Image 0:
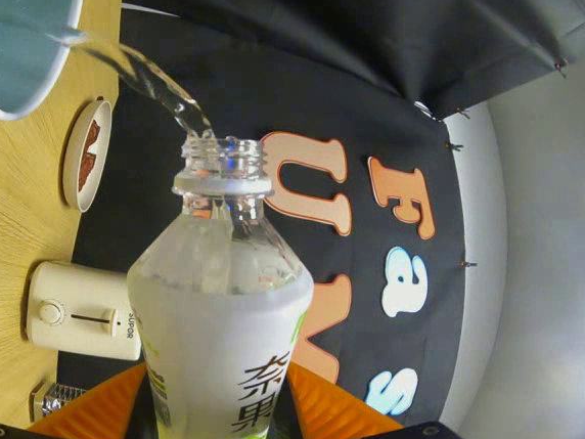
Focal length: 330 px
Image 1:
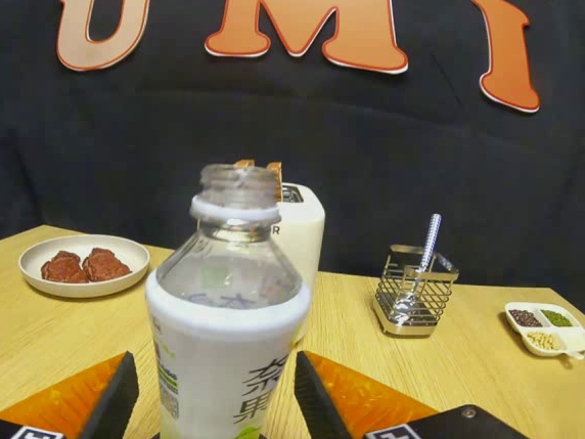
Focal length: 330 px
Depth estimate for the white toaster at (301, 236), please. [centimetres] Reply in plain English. 27.6 cm or so.
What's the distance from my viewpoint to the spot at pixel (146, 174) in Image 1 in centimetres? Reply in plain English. Close to 55.7 cm.
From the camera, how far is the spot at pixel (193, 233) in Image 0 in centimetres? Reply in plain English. 9.1 cm.
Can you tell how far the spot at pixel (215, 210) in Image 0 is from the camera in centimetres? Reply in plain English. 9.2 cm, roughly.
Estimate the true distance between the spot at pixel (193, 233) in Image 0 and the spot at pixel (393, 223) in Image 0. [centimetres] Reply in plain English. Roughly 96.6 cm.
